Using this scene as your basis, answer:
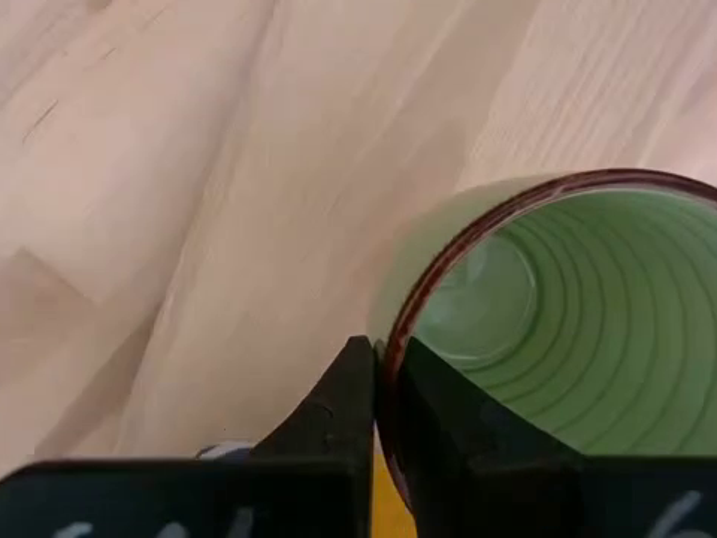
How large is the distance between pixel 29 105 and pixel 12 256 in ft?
0.242

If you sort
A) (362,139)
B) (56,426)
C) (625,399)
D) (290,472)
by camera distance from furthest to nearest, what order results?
1. (56,426)
2. (362,139)
3. (625,399)
4. (290,472)

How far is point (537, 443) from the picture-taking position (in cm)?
6.3

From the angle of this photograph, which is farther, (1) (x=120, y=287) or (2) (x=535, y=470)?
(1) (x=120, y=287)

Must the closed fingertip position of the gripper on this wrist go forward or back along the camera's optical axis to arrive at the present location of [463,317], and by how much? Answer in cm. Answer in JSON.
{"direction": "forward", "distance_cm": 6.0}

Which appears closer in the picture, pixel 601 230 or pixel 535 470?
pixel 535 470

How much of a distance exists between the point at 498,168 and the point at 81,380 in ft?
0.808

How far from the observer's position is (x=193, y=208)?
0.249 metres

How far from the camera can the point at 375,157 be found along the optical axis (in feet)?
0.713

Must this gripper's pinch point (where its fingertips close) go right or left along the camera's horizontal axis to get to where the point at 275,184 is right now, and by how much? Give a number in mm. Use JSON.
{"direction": "left", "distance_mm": 43}

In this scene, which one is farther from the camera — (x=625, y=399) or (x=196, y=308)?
(x=196, y=308)

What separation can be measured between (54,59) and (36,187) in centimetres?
6.0

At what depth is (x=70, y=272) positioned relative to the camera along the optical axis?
24.3cm

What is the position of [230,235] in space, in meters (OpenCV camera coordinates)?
(-0.057, -0.015, 0.214)

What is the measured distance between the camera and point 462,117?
8.78 inches

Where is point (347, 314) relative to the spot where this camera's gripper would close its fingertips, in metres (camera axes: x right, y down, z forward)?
(-0.013, 0.003, 0.131)

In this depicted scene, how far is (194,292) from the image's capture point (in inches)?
8.57

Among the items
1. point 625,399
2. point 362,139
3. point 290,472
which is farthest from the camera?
point 362,139

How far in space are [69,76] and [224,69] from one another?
0.071 m

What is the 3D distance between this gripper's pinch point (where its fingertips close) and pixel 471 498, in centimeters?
5.0

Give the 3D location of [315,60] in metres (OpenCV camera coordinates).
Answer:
(-0.018, -0.087, 0.202)

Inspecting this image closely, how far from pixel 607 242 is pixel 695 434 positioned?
5.2cm

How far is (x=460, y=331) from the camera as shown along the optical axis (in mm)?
170

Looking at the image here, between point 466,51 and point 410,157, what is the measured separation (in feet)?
0.171

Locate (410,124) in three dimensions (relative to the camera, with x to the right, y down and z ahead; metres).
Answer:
(0.023, -0.064, 0.217)

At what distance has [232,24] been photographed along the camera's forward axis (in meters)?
0.229

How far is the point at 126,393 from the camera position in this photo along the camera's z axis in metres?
0.268
